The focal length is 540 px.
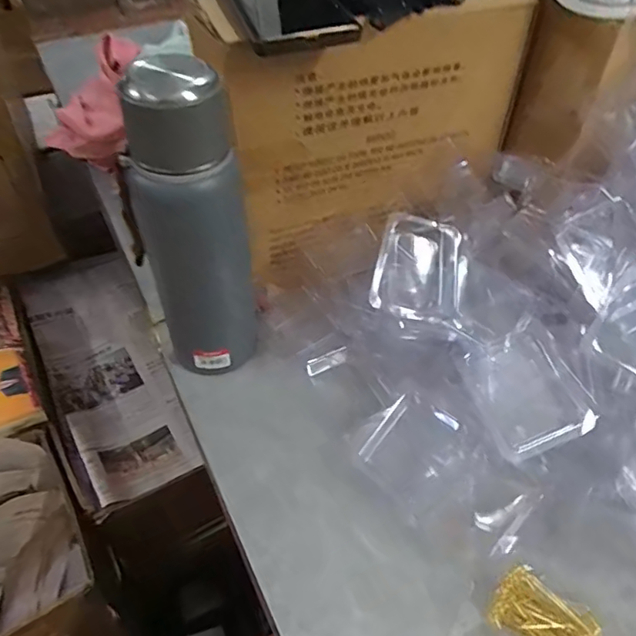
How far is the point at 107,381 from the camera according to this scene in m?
0.97

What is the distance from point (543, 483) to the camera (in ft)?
1.45

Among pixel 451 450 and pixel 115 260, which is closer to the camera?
pixel 451 450

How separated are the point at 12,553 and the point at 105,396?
32.4 centimetres

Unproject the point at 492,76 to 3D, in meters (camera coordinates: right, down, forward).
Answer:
(0.161, -0.223, 0.500)

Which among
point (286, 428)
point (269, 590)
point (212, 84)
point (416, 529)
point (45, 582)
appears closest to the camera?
point (212, 84)

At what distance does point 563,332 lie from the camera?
0.48 metres

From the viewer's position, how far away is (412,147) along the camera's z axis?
0.53 m

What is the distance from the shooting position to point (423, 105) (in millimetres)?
500

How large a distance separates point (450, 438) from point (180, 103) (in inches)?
13.31

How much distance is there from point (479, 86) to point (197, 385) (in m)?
0.39

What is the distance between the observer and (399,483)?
0.46 m

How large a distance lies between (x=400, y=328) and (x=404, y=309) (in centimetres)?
1.9

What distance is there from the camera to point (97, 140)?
68.8 cm

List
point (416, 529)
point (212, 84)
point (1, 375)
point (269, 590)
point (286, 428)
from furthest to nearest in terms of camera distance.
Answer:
1. point (1, 375)
2. point (286, 428)
3. point (416, 529)
4. point (269, 590)
5. point (212, 84)

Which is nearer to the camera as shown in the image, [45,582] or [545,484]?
[545,484]

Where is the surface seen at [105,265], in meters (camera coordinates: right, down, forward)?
(-0.440, -0.109, 1.119)

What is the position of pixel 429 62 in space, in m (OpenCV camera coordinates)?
(0.096, -0.221, 0.468)

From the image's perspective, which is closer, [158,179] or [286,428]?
[158,179]

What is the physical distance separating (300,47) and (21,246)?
0.83 metres

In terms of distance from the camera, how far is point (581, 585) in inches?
16.03

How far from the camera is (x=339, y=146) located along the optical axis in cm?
49.6

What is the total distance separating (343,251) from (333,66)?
0.654 feet
